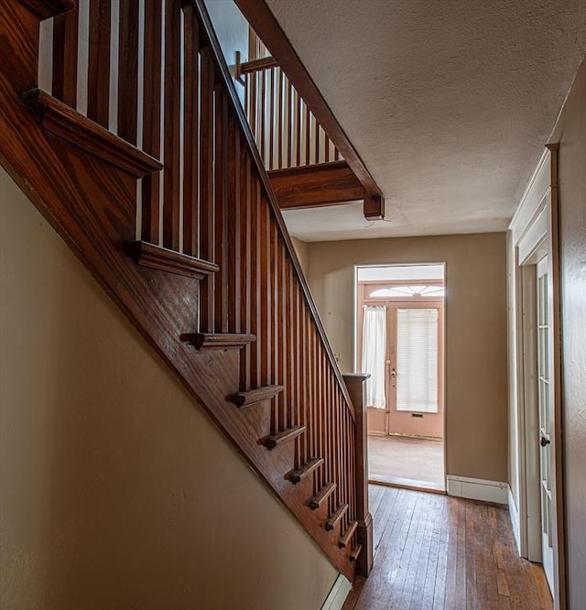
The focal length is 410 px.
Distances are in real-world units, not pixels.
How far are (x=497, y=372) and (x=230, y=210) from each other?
329 cm

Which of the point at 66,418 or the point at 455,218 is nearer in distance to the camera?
the point at 66,418

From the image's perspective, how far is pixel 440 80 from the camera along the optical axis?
1.43m

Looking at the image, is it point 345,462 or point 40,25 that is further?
point 345,462

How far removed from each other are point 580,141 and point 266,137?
218 cm

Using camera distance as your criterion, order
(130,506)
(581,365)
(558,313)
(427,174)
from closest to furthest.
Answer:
(130,506)
(581,365)
(558,313)
(427,174)

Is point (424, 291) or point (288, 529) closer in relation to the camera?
point (288, 529)

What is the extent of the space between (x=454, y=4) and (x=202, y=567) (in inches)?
65.4

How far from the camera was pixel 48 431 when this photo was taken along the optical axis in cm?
73

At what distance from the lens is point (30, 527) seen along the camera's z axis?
27.5 inches

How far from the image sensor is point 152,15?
1.00m

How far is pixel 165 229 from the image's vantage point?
102cm

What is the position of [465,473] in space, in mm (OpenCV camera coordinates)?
(1558, 1517, 3744)

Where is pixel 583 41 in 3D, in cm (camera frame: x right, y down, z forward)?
(85, -77, 122)

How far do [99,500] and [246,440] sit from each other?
0.57 metres

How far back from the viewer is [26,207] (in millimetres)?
698

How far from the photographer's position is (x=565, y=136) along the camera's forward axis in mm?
1533

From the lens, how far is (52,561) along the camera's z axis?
0.73 meters

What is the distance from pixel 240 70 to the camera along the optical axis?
125 inches

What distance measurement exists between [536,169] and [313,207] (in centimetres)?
134

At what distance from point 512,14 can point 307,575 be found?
7.20ft

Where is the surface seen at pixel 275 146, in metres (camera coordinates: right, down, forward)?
(-0.13, -1.18, 3.09)

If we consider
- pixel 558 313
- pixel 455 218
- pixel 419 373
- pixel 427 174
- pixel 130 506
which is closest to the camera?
pixel 130 506
